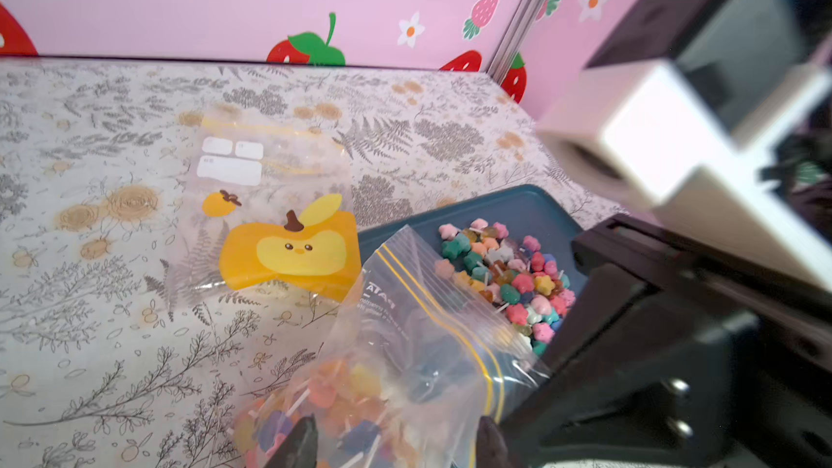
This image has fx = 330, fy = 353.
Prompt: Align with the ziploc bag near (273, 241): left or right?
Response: left

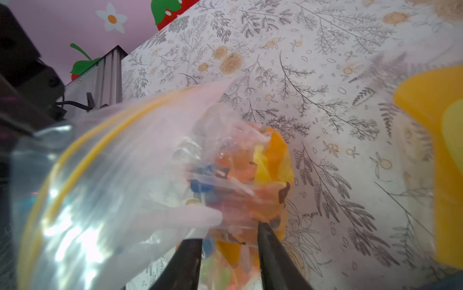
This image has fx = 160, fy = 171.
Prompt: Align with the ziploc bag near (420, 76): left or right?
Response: right

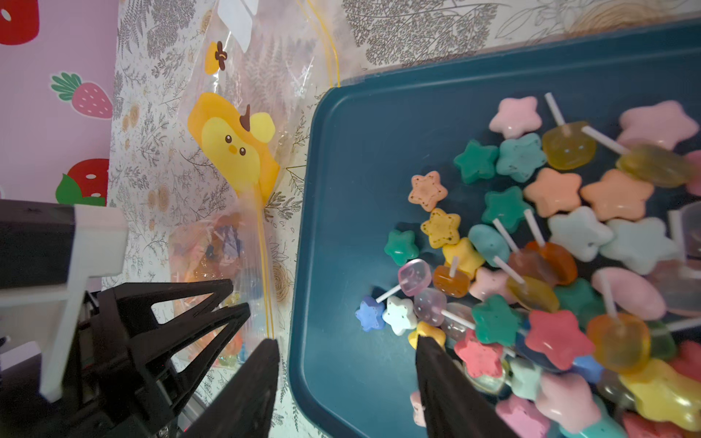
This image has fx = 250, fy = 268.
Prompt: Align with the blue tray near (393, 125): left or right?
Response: right

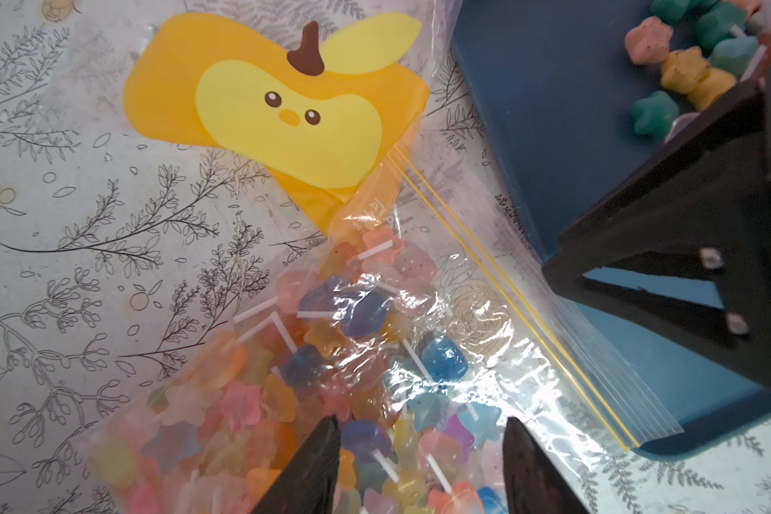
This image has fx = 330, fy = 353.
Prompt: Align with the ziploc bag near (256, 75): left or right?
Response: left

